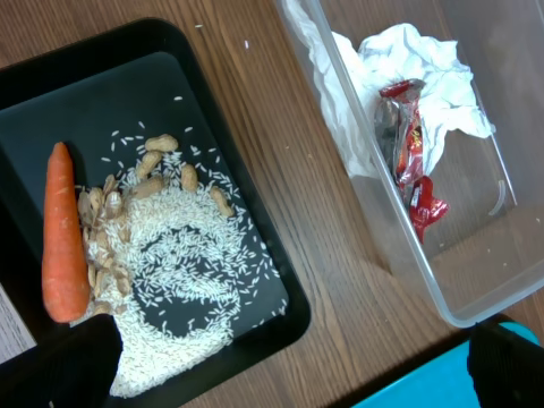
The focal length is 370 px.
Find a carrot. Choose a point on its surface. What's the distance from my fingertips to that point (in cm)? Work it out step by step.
Where the fingertips would meet: at (293, 335), depth ~ 9.5 cm
Carrot: at (66, 289), depth ~ 26.8 cm
Ahead = object depth - fingertip depth = 26.8 - 9.5 = 17.3 cm
Right of the fingertips ~ -16.8 cm
Down from the fingertips ~ 2.8 cm
Straight-line distance = sqrt(ahead**2 + right**2 + down**2) = sqrt(17.3**2 + (-16.8)**2 + 2.8**2) = 24.3 cm
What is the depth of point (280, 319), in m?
0.330
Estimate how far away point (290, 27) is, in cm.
31.8
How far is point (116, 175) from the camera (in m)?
0.294
